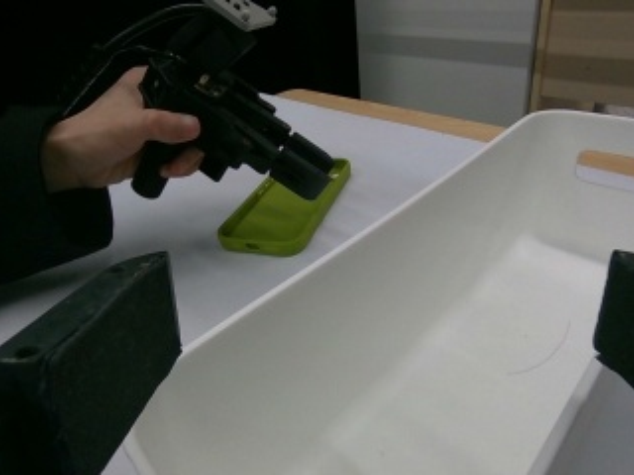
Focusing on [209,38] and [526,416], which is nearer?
[526,416]

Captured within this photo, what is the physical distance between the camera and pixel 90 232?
33.6 centimetres

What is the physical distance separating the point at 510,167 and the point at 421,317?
0.349ft

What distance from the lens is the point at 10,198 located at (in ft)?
0.94

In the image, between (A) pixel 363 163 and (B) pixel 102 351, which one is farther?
(A) pixel 363 163

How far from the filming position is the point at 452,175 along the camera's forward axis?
8.15 inches

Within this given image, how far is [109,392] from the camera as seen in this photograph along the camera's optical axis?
0.223 feet

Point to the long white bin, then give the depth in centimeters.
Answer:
(403, 238), 19.4 centimeters

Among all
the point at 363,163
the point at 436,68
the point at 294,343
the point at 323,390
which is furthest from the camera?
the point at 436,68

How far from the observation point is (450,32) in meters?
1.46

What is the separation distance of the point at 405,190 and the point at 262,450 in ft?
0.89

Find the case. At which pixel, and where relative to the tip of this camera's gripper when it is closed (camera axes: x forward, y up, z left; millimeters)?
(284, 212), offset (274, 28, 45)

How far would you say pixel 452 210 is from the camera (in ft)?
0.71

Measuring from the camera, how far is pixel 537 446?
0.18 m

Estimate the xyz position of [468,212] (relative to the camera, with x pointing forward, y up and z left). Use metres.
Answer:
(0.232, 0.014, -0.084)

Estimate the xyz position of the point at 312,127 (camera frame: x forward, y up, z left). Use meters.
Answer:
(0.567, 0.144, 0.005)

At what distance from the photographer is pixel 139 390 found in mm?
76

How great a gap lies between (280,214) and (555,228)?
0.723 ft

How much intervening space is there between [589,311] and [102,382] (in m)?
0.26
